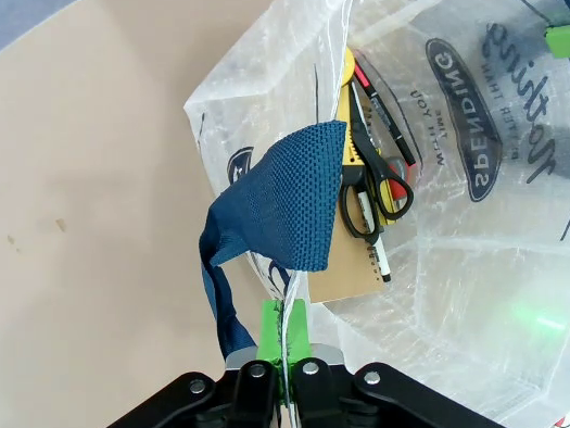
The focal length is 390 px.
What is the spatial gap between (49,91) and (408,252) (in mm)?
393

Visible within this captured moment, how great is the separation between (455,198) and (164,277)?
0.945ft

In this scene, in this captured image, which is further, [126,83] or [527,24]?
[126,83]

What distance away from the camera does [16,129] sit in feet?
1.033

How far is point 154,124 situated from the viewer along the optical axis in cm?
35.5

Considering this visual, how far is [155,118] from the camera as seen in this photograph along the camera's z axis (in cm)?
35.5

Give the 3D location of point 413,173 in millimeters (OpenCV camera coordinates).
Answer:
(132, -42, 390)

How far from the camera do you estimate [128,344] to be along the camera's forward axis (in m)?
0.359

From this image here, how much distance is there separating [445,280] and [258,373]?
290 mm

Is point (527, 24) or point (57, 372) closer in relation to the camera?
point (527, 24)

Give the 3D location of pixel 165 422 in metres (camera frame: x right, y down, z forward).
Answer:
(-0.031, 0.053, 0.088)

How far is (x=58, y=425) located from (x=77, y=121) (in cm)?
32.3

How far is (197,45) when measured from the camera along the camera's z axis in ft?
1.181

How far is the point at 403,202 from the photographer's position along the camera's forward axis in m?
0.384

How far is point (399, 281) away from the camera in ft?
1.248

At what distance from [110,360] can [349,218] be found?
0.279 m

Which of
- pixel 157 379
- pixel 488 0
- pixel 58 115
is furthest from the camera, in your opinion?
pixel 157 379

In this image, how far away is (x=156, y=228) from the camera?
0.362 metres

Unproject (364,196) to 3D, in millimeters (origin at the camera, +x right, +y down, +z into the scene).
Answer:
(76, -17, 374)

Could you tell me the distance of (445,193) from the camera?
35.7 centimetres

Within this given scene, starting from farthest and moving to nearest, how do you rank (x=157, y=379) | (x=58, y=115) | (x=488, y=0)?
1. (x=157, y=379)
2. (x=58, y=115)
3. (x=488, y=0)

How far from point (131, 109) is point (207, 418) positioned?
1.052 feet
